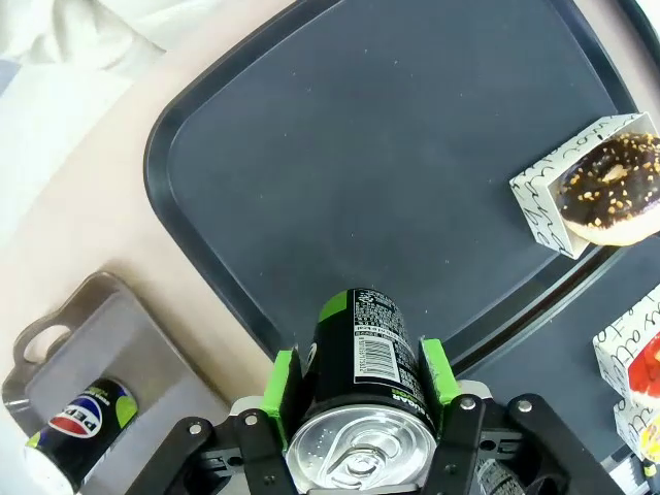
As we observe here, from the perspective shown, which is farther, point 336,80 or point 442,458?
point 336,80

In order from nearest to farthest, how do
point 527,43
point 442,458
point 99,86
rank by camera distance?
point 442,458 < point 527,43 < point 99,86

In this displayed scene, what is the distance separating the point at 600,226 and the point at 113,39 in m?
0.354

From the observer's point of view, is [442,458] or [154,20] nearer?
[442,458]

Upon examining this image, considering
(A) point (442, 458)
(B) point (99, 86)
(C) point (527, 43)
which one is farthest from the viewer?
(B) point (99, 86)

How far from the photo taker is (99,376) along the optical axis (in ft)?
0.929

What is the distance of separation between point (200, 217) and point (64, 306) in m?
0.142

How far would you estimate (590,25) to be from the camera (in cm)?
19.9

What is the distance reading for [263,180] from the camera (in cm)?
24.1

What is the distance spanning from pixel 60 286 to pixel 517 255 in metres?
0.372

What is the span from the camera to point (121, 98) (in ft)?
0.759

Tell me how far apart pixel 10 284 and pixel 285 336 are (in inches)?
11.23

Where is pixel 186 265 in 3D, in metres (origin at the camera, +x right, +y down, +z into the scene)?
(-0.104, 0.009, 0.258)

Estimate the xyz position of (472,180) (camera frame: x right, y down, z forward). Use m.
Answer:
(0.095, -0.048, 0.234)

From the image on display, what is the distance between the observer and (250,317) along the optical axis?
0.861ft

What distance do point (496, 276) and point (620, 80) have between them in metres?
0.193

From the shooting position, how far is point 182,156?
23.9 cm

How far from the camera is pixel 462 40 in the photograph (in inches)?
8.37

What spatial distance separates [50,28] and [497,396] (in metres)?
0.503

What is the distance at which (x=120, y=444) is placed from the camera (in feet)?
0.993

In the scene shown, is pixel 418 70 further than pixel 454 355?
No

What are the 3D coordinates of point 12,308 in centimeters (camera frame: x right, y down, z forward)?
(-32.2, 5.7, 27.8)

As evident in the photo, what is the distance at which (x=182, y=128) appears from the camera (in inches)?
9.23
